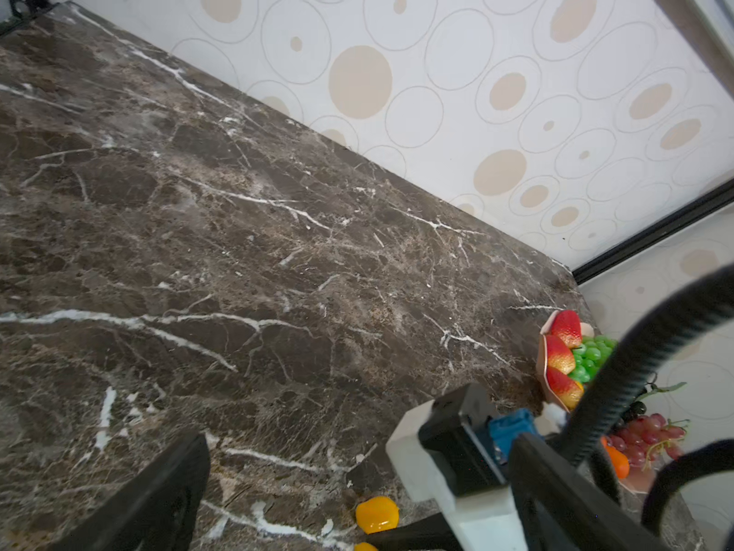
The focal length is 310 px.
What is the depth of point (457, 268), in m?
0.558
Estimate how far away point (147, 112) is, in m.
0.381
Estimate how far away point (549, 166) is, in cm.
63.5
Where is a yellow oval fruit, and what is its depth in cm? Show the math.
Location: (378, 511)
Opposite edges: (356, 519), (398, 509)
Apparent size = √((398 - 356)² + (519 - 509)²) = 43 px
Real size ≈ 3.8 cm
Depth = focal length × real size / apparent size = 310 × 3.8 / 43 = 27.4 cm
